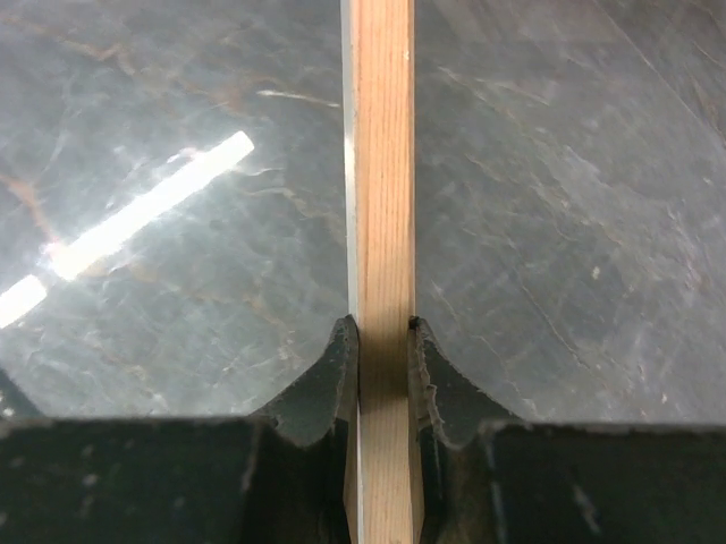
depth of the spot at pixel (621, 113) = 22.5 cm
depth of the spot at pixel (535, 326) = 22.3 cm
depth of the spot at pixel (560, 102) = 22.1 cm
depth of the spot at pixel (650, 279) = 22.9 cm
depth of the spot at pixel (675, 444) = 3.1 cm
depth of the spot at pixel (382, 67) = 12.5 cm
